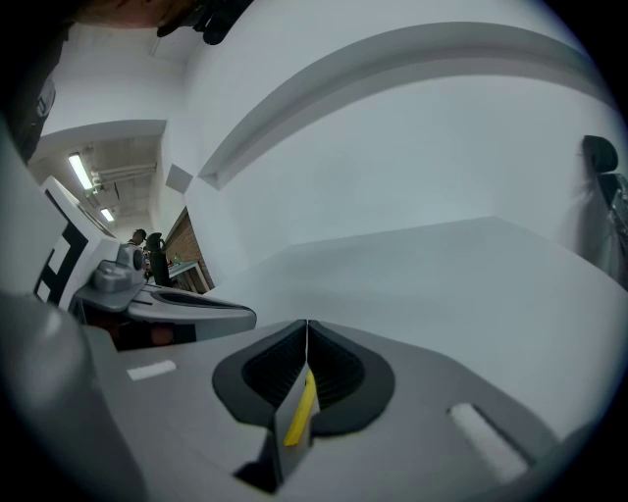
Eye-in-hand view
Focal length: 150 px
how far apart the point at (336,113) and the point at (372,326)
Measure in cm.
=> approx. 74.9 cm
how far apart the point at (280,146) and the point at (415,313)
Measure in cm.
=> approx. 85.9 cm
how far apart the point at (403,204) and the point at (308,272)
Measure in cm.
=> approx. 44.4 cm
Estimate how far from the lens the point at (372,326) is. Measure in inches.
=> approx. 7.4 in
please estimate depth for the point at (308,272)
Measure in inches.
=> approx. 16.7 in
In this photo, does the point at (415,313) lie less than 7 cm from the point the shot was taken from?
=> no
